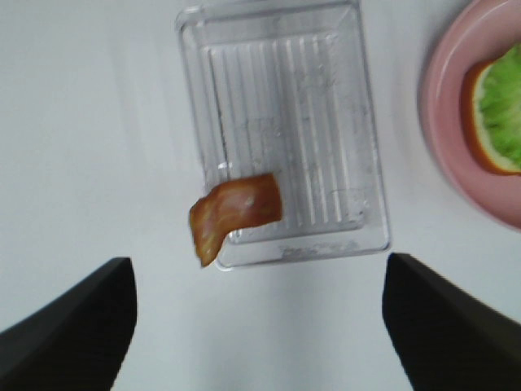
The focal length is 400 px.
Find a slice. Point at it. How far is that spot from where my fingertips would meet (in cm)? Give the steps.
Where the fingertips would meet: at (258, 283), depth ~ 12.1 cm
Slice: at (491, 89), depth ~ 31.6 cm
Ahead = object depth - fingertip depth = 31.6 - 12.1 = 19.5 cm
Right of the fingertips ~ 18.1 cm
Down from the fingertips ~ -10.1 cm
Distance = sqrt(ahead**2 + right**2 + down**2) = sqrt(19.5**2 + 18.1**2 + (-10.1)**2) = 28.5 cm
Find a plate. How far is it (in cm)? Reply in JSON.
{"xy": [485, 30], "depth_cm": 33.0}
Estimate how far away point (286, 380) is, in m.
0.356
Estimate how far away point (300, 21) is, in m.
0.336
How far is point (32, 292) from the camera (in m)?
0.347
